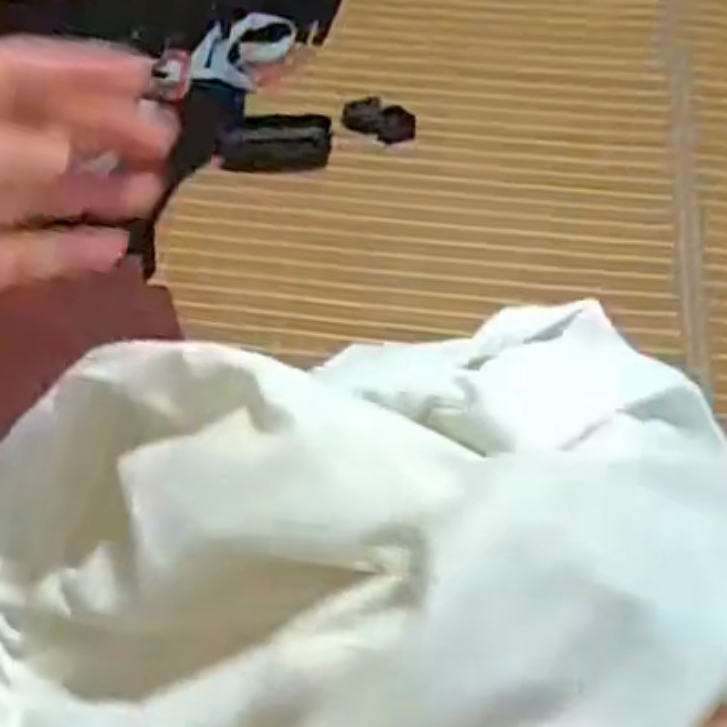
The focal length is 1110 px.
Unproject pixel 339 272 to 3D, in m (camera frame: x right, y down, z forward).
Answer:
(-0.025, -0.087, 1.094)

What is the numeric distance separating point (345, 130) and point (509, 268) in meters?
0.215

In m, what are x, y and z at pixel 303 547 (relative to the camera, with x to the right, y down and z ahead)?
(-0.018, 0.054, 0.321)

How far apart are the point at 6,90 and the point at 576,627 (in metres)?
0.229

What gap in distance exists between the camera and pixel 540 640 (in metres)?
0.309

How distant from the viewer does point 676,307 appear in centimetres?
100.1

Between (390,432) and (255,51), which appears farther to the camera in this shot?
(255,51)

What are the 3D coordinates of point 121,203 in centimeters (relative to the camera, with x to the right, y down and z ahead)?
(-8.3, -5.5, 37.8)

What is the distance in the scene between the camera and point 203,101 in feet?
3.601

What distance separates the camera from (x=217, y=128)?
1.105m

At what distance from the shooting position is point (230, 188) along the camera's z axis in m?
1.093

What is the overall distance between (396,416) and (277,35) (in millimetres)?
920

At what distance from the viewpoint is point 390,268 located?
3.589ft

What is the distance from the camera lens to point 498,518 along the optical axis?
1.014ft

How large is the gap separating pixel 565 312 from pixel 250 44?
0.856 m

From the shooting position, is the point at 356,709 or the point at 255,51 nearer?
the point at 356,709

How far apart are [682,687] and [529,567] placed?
55 mm

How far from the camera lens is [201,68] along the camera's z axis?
1130 mm

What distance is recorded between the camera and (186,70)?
3.680 ft

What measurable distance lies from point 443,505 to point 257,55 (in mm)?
928
